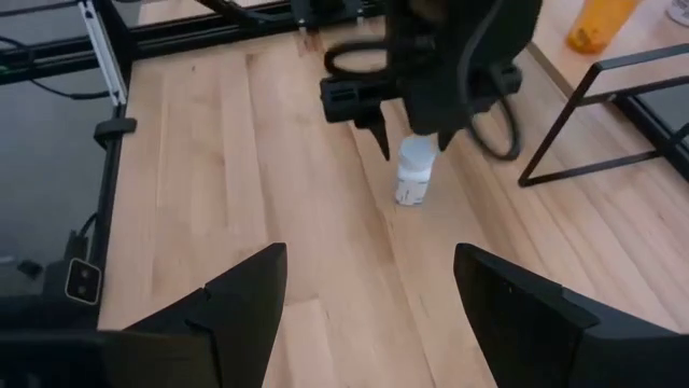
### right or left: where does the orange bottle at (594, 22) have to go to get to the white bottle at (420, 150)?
left

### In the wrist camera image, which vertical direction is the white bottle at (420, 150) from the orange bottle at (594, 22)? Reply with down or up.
down

